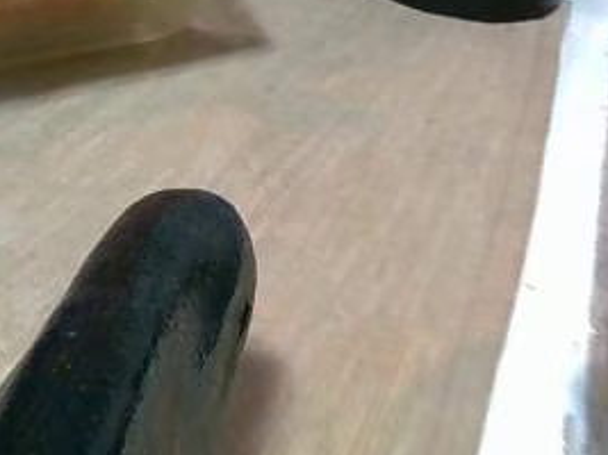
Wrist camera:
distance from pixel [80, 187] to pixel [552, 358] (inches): 3.9
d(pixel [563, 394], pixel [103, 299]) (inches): 3.8
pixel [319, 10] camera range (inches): 11.8
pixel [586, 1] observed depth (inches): 13.1
